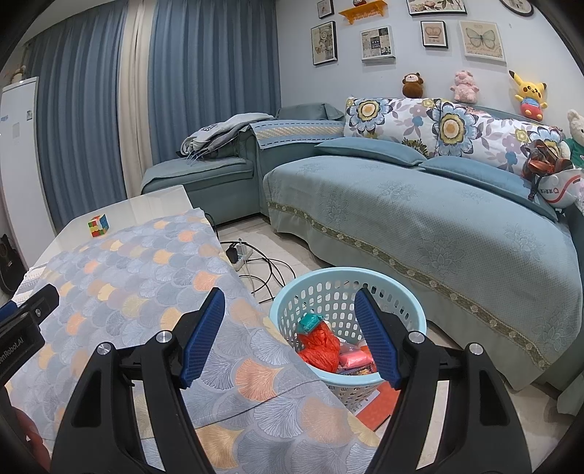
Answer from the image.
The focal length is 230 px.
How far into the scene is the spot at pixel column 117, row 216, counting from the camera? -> 0.686 metres.
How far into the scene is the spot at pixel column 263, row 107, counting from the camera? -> 2.255 metres.
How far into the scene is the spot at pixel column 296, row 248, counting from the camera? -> 1.189 metres.
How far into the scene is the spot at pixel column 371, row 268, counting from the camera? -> 0.788 metres.
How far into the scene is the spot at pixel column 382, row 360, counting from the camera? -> 0.075 metres.
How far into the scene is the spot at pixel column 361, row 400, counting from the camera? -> 0.378 metres.
